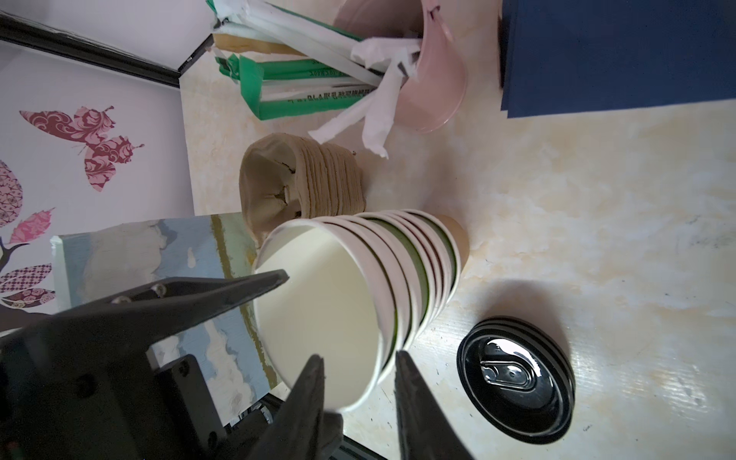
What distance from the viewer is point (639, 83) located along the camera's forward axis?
157mm

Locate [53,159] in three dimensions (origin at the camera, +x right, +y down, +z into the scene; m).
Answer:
(-0.635, -0.119, 0.534)

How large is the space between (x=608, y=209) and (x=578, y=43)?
0.422 ft

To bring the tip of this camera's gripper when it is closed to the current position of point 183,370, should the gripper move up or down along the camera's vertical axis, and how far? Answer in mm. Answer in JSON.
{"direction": "down", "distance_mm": 26}

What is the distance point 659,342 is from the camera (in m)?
0.206

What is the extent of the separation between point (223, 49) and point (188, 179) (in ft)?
2.167

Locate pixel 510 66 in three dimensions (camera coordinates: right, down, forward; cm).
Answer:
(11.4, -10.8, 19.3)

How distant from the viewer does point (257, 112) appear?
0.565 feet

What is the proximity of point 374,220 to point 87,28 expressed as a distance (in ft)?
2.530

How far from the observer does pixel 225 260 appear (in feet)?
1.046

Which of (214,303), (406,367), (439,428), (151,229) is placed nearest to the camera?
(439,428)

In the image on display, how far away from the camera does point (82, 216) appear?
56.5 centimetres

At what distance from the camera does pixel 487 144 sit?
0.266 metres

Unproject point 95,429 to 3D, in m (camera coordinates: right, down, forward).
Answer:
(-0.098, 0.073, 0.096)

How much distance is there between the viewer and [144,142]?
0.657m

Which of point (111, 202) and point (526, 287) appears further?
point (111, 202)

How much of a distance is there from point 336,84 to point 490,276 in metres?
0.235

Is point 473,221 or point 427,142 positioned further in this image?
point 427,142

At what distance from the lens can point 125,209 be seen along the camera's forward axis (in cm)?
62.5

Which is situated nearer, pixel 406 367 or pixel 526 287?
pixel 406 367

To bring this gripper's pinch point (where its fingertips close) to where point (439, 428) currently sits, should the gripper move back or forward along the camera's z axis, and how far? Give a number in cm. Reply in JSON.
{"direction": "back", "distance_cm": 3.4}

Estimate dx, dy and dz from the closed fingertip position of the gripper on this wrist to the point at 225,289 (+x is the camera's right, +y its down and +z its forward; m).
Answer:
(-0.061, -0.022, 0.022)

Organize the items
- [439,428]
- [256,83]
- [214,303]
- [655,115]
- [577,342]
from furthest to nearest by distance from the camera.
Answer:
[577,342]
[655,115]
[256,83]
[214,303]
[439,428]

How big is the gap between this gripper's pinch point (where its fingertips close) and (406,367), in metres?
0.020

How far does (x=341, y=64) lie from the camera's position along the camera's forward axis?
214 millimetres

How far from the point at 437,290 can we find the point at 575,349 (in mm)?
177

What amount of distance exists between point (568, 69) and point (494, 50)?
0.103 metres
